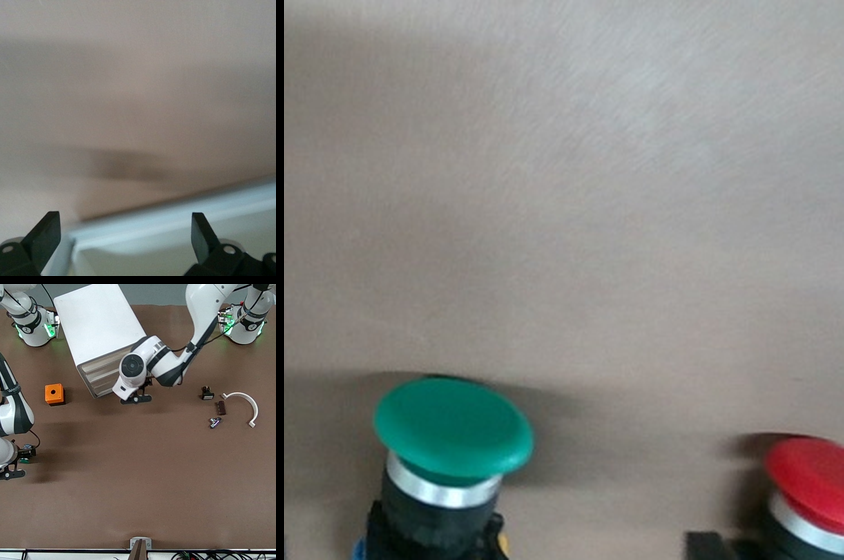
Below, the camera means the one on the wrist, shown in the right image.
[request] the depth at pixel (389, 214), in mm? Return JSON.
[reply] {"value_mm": 166}
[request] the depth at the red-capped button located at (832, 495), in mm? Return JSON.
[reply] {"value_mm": 183}
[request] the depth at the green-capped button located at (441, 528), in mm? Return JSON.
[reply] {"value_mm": 160}
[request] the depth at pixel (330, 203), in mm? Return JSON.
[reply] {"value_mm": 162}
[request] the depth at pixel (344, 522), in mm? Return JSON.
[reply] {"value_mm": 186}
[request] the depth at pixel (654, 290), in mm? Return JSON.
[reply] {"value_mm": 185}
